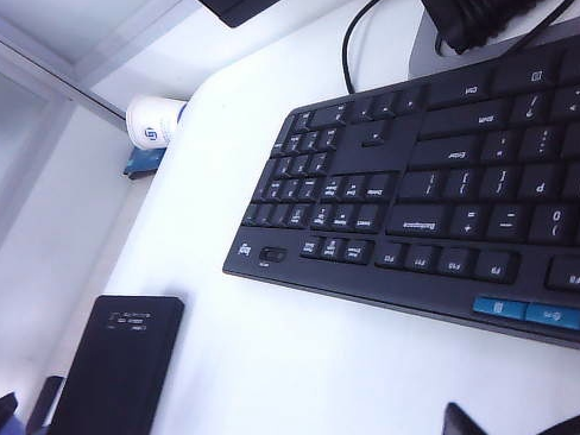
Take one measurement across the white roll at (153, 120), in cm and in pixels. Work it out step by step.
True size ≈ 6.7 cm
Endpoints: (149, 148), (157, 98)
Size in pixels = √((157 - 149)² + (148 - 98)²) = 51 px
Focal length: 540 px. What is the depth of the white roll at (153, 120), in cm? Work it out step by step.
Depth = focal length × true size / size in pixels = 540 × 6.7 / 51 = 70.9 cm
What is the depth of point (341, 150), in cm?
34.6
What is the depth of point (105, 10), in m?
0.64
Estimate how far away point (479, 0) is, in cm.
31.1
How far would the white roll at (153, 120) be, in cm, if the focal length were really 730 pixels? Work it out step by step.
Depth = focal length × true size / size in pixels = 730 × 6.7 / 51 = 95.9 cm
